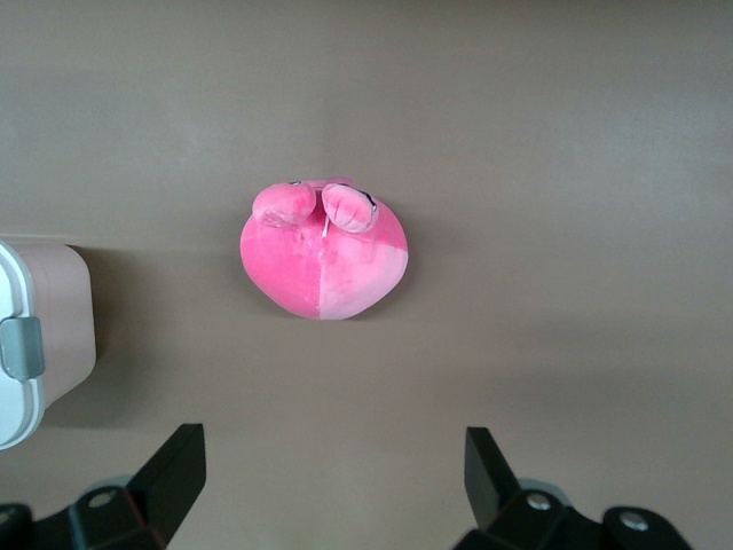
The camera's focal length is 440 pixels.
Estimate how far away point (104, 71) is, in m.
0.555
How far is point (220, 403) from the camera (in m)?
0.614
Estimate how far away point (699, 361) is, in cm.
57.8
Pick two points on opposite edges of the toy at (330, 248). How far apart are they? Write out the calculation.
Real span ≈ 18.5 cm
Endpoints: (241, 248), (407, 248)
Span in the image = 407 - 241 = 166 px
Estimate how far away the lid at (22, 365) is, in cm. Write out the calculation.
Real span ≈ 19.5 cm
Endpoints: (22, 260), (22, 440)
Span in the image = 440 - 260 = 180 px
Depth = focal length * real span / span in the image = 440 * 19.5 / 180 = 47.7 cm
